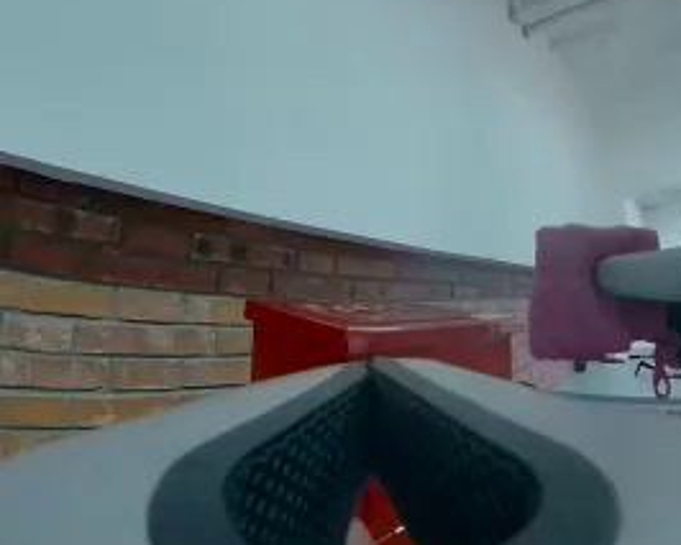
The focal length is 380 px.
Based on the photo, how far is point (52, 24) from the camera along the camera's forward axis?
38.0 centimetres

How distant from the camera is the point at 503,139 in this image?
56.14 inches

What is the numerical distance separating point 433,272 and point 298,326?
935 mm

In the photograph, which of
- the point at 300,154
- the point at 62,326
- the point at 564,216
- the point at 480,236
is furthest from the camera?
the point at 564,216

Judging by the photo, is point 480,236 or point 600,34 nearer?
point 480,236

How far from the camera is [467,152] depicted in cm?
118.8

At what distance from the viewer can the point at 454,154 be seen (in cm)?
112.4

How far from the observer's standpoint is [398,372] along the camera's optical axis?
0.110m

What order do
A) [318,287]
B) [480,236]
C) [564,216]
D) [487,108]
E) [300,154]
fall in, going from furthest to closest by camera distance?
[564,216]
[487,108]
[480,236]
[318,287]
[300,154]

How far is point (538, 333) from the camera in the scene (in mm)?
243

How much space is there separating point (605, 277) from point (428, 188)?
0.841 meters

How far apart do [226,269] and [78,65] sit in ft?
1.450

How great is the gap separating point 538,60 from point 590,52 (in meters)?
0.820

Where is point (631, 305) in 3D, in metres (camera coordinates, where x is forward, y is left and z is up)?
(0.204, -0.175, -0.029)

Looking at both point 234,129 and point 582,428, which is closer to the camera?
point 582,428

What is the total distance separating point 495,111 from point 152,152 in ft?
4.442

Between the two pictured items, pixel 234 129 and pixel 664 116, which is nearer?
pixel 234 129

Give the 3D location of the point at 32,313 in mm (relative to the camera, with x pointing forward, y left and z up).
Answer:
(513, 457, -83)

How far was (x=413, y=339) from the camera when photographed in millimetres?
392

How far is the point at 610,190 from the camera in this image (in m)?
3.806

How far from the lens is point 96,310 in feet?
1.911

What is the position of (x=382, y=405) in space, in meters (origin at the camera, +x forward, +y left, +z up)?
(0.112, -0.012, -0.038)

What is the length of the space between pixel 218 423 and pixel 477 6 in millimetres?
1882
